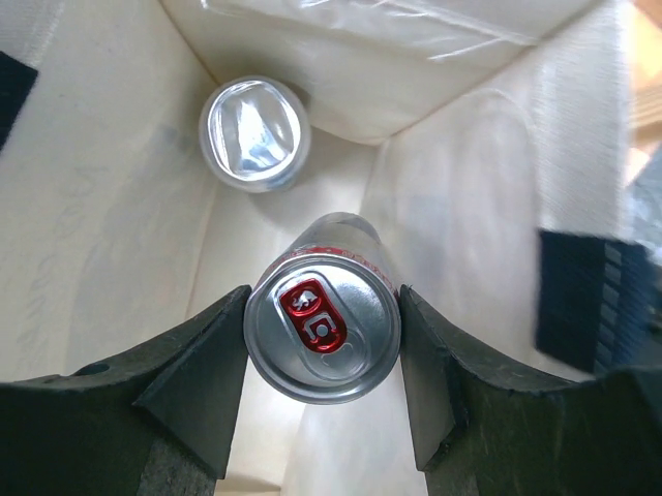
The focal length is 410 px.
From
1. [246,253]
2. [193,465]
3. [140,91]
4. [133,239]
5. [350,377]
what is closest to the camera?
[193,465]

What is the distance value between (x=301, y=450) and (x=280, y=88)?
283mm

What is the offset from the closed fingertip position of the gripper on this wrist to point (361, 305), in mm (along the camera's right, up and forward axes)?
(12, 0, -21)

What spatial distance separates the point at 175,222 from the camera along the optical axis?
271mm

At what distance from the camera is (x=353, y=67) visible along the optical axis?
0.551ft

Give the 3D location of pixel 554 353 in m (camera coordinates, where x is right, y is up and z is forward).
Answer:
(0.061, -0.031, 0.115)

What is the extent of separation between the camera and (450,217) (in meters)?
0.183

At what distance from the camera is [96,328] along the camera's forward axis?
206mm

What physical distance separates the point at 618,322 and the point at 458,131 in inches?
3.80

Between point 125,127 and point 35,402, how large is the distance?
0.152 metres

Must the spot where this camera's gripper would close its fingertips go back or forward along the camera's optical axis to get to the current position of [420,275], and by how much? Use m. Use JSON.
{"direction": "forward", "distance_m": 0.064}

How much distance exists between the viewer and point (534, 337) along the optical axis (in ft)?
0.403

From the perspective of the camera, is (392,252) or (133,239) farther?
(392,252)

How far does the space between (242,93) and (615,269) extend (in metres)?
0.167

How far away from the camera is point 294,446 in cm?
35.2

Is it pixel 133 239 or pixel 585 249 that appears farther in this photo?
pixel 133 239

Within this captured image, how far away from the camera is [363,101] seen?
8.42 inches

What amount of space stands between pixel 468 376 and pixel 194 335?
62 mm

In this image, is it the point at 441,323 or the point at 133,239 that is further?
the point at 133,239

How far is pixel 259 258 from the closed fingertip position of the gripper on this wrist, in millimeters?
206

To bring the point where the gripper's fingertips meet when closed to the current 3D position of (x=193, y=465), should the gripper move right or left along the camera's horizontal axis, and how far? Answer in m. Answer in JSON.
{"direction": "left", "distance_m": 0.027}

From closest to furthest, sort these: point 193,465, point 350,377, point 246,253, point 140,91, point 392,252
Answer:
point 193,465, point 350,377, point 140,91, point 392,252, point 246,253

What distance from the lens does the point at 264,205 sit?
34.3 cm

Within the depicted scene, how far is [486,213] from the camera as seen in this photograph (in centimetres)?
15.0

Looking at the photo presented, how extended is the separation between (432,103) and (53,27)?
142 millimetres

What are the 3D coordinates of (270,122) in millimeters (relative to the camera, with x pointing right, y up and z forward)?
(-33, 60, 196)

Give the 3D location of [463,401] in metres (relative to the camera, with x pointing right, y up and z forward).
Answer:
(0.021, -0.026, 0.068)
